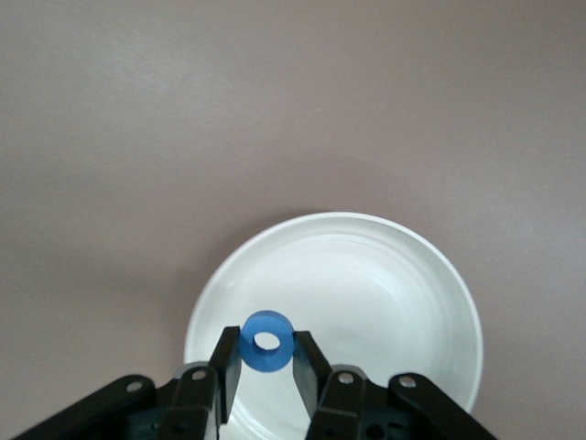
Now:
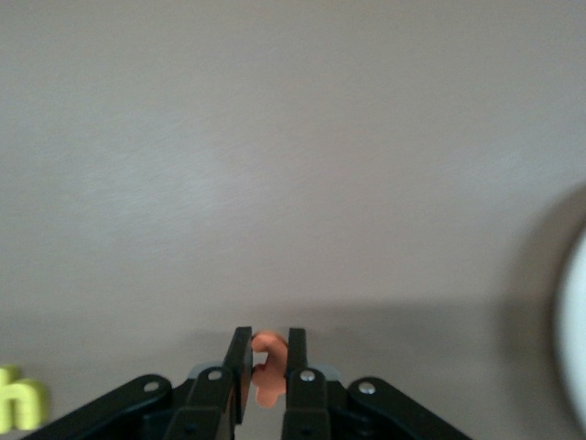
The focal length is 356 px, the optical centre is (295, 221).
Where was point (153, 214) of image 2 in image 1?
out of view
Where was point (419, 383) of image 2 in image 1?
[105, 298]
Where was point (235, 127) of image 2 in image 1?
[37, 42]
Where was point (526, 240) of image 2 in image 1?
[232, 228]
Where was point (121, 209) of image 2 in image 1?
out of view
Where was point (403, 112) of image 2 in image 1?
[180, 88]
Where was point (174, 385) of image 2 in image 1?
on the gripper
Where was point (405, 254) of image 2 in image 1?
[133, 200]
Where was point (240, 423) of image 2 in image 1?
on the gripper
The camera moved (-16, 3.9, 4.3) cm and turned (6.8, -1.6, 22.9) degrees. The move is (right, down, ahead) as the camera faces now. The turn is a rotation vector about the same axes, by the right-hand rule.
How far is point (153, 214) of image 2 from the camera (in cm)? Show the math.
Same point in image 1: out of view, so can't triangulate
Estimated depth ≈ 20.4 cm
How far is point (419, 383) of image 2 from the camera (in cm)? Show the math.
Same point in image 1: (105, 298)
Lens distortion: small
Corrected for the turn = (105, 298) rotated by (-6.8, 1.6, -22.9) degrees = (164, 410)
Shift in x = 164 − 419 = -255 px
Pixels from centre = 164 − 295 = -131 px
Depth = (focal length × move right − pixels from centre × move ahead) ÷ shift = (356 × (-16) − (-131) × 4.3) ÷ (-255) = (-5696 − (-563.3)) ÷ (-255) = -5132.7 ÷ (-255) = 20.1 cm
